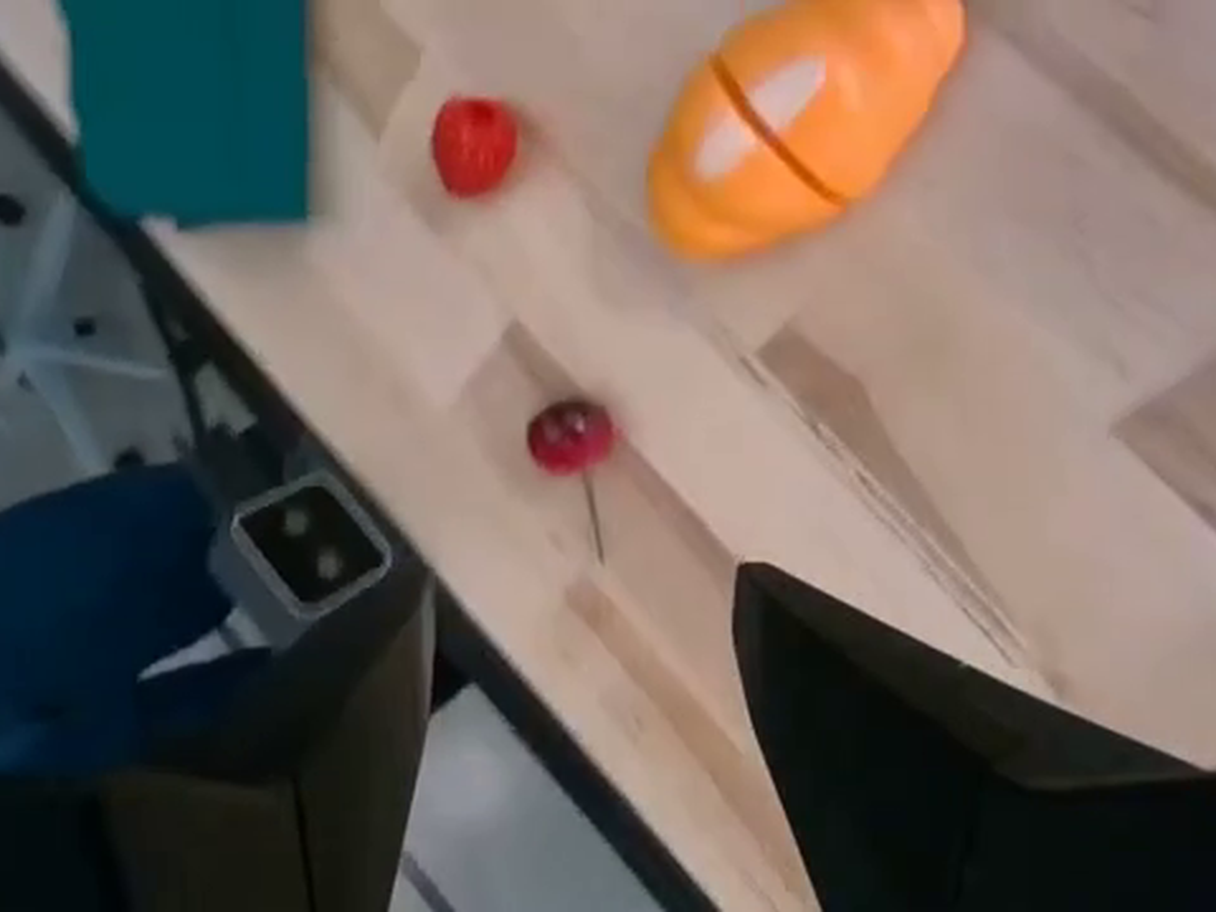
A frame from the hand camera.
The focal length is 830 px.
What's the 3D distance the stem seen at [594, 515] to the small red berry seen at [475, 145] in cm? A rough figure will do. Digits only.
11
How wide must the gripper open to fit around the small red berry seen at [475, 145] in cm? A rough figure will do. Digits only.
2
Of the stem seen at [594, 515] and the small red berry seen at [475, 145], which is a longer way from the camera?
stem
